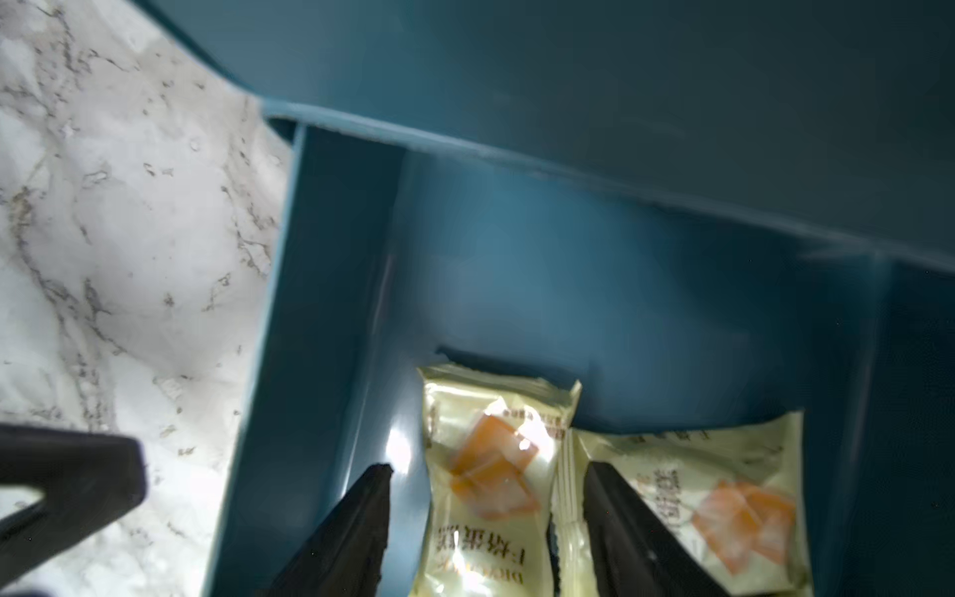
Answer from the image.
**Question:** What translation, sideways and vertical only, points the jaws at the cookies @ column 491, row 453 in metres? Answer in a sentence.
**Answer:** In the wrist camera view, aligning the jaws with the cookies @ column 491, row 453 takes a move of 0.003 meters to the right and 0.005 meters up.

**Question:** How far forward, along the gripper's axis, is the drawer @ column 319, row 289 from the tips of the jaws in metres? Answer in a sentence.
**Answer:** Along the gripper's pointing direction, the drawer @ column 319, row 289 lies ahead of the fingertips by 0.016 meters.

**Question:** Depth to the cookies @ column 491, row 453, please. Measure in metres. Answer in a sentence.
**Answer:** From where the picture was taken, the cookies @ column 491, row 453 are about 0.099 meters away.

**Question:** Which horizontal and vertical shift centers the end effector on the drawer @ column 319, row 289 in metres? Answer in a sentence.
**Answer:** To aim the arm at the drawer @ column 319, row 289, jog it 0.043 meters to the left and 0.050 meters up.

